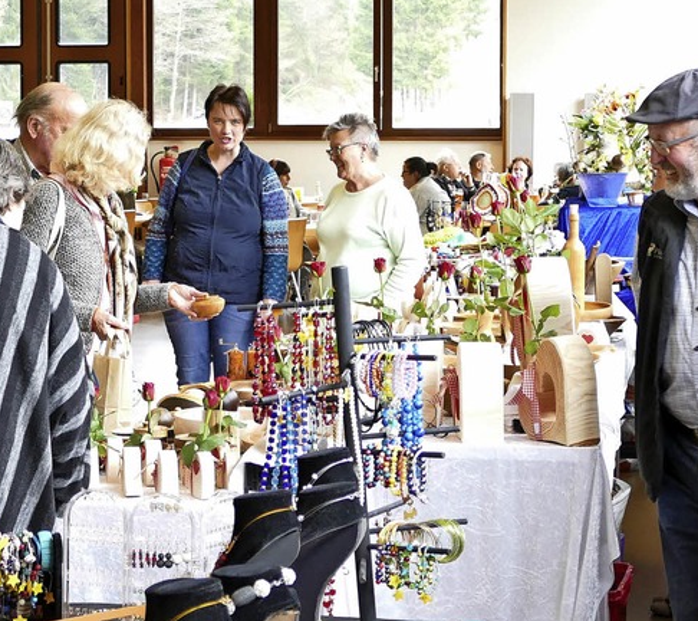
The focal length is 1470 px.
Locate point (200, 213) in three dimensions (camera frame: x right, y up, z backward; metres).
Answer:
(-0.54, 0.35, -5.37)

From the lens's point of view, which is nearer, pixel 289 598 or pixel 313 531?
pixel 289 598

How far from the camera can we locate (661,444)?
9.68 ft

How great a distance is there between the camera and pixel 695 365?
2.91 meters

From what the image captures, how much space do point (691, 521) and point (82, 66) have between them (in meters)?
14.9

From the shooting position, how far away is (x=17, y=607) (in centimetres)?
250

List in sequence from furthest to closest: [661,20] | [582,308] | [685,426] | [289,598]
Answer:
[661,20]
[582,308]
[685,426]
[289,598]

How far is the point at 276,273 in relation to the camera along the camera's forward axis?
542cm

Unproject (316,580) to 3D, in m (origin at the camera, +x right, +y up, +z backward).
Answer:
(-0.04, -0.35, -1.91)

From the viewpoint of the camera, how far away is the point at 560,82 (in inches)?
627

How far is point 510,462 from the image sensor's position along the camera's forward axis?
135 inches

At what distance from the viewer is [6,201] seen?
2790mm

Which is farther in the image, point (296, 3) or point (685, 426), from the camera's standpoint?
point (296, 3)

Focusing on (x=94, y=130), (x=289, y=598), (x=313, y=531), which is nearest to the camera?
(x=289, y=598)

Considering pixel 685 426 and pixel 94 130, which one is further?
pixel 94 130

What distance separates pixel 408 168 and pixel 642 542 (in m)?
5.59

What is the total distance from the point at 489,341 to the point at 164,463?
1113 millimetres

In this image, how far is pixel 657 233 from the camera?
3009mm

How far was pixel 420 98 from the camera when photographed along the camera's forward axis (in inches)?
650

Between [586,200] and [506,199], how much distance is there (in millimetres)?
2715

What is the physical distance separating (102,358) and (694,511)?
1.48 m

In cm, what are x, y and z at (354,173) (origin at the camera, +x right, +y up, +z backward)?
(2, 47, -509)

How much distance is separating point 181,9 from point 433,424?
45.1 ft
